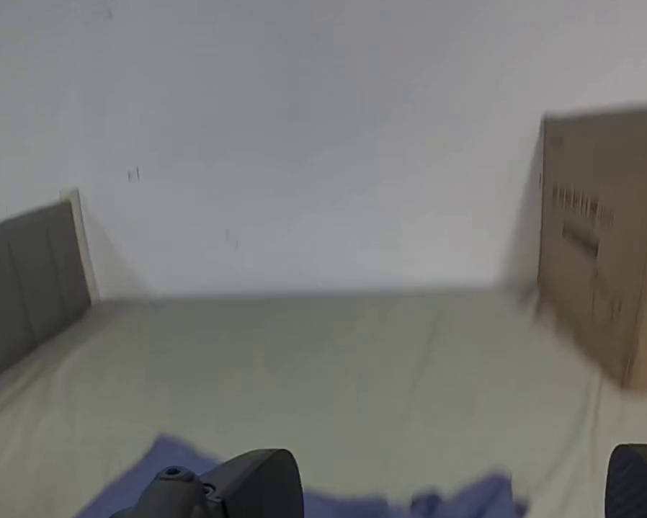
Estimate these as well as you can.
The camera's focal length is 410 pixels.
[request] i need the depth for the surface at column 125, row 246
In cm, please.
[reply] 135.7 cm
[request] Estimate how far from the lens the surface at column 644, row 197 is. In cm, please.
[reply] 50.5 cm
[request] How far away from the viewer does the surface at column 147, row 104 sit (cm)?
[reply] 121.3 cm
[request] Work out how far the surface at column 147, row 104 is from the surface at column 125, row 246. In cm, please.
[reply] 46.6 cm
[request] The surface at column 518, row 217 and the surface at column 594, row 189: which is further from the camera?
[reply] The surface at column 518, row 217
[request] How far away from the viewer does the surface at column 573, row 130 sit (cm)?
[reply] 79.1 cm
[request] Give the depth of the surface at column 385, row 188 relative to the camera. In cm, please.
[reply] 113.6 cm
[request] Distance between the surface at column 644, row 197 and the surface at column 385, row 188 please
In cm, please.
[reply] 71.8 cm
